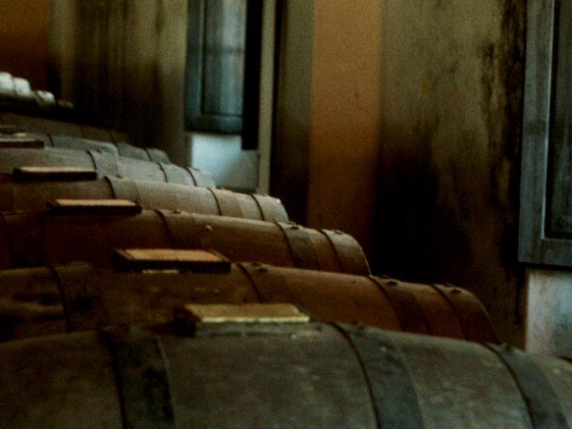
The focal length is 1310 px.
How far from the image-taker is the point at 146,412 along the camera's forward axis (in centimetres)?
209

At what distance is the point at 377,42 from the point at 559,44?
1486mm

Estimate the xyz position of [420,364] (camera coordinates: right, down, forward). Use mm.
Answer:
(241, 269, 2353)

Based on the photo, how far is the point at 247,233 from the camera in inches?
168

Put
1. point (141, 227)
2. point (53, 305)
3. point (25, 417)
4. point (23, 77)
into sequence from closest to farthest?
point (25, 417) < point (53, 305) < point (141, 227) < point (23, 77)

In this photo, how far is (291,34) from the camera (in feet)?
22.8

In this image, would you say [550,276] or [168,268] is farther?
[550,276]

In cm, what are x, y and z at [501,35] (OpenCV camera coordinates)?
(102, -84, 612)

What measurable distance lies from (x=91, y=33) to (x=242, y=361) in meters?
11.3

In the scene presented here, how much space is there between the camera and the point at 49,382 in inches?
85.6

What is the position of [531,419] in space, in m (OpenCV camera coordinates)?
(0.43, 0.36, 2.30)

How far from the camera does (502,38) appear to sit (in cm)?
611

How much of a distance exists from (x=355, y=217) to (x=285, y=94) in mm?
764

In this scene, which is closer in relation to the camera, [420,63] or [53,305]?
[53,305]

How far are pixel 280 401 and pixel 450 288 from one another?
1603 millimetres

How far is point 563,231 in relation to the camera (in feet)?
18.9

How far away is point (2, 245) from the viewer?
382cm

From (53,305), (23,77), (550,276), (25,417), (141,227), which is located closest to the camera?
(25,417)

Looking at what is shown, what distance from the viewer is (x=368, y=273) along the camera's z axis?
4.21 metres

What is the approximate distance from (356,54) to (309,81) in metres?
0.32

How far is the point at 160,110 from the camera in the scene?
11017 millimetres

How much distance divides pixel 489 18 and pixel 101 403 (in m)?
4.45

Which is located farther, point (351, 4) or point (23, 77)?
point (23, 77)
